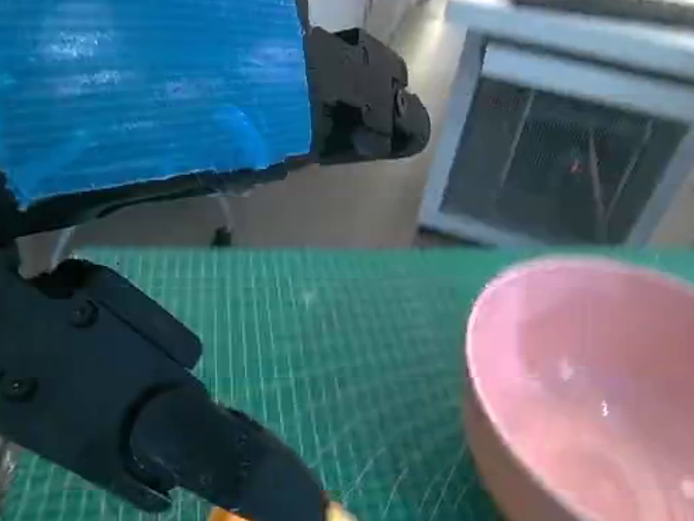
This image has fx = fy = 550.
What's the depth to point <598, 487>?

12.8 in.

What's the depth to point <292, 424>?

13.0 in.

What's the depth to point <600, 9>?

45.7 in.

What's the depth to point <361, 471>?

12.3 in.

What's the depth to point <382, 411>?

13.7 in.

